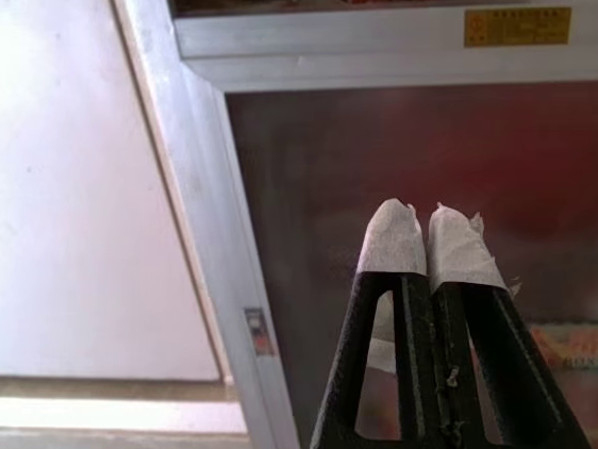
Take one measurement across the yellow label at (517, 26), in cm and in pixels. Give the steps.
Physical span ≈ 9.2 cm
Opposite edges: (466, 28), (570, 25)
Span in the image = √((570 - 466)² + (28 - 25)²) = 104 px
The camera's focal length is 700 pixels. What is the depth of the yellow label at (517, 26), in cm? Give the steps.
Depth = focal length × physical span / span in the image = 700 × 9.2 / 104 = 61.9 cm
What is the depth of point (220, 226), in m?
0.79
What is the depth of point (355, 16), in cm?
62.6
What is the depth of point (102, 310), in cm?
121.0
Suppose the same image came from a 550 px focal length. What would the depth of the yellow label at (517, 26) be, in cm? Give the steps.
Depth = focal length × physical span / span in the image = 550 × 9.2 / 104 = 48.7 cm
